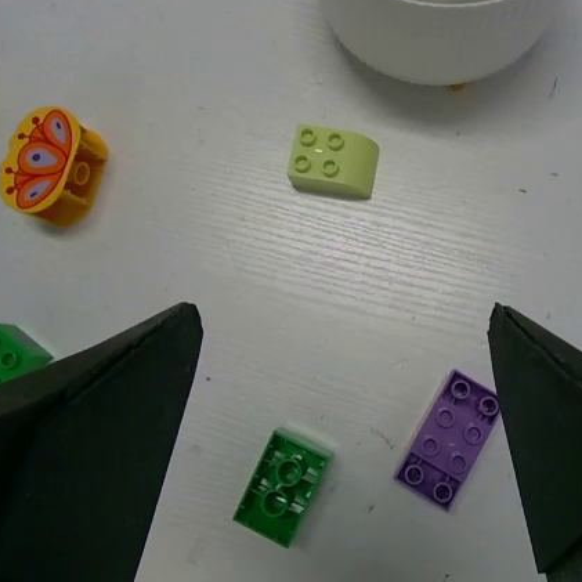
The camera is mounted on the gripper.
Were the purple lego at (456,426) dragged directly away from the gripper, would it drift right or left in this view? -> right
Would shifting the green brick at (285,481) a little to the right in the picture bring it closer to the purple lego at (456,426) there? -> yes
